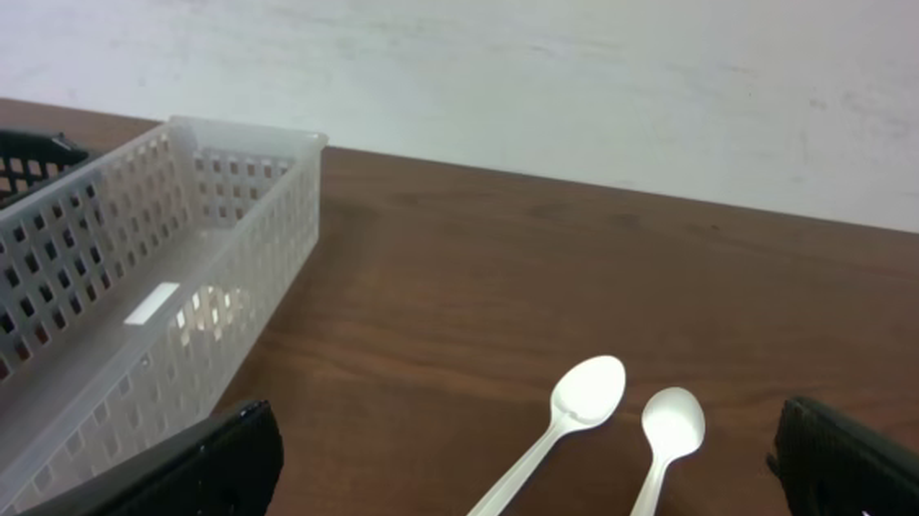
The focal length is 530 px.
**Question:** If this photo were flipped top to bottom, which half would the part of the black basket at column 38, row 154 appear in, left or right?
A) left
B) right
**Answer:** A

**Question:** Which way does the black basket at column 38, row 154 travel if it's shoved inward, toward the photo's middle, left or right?
A) right
B) left
**Answer:** A

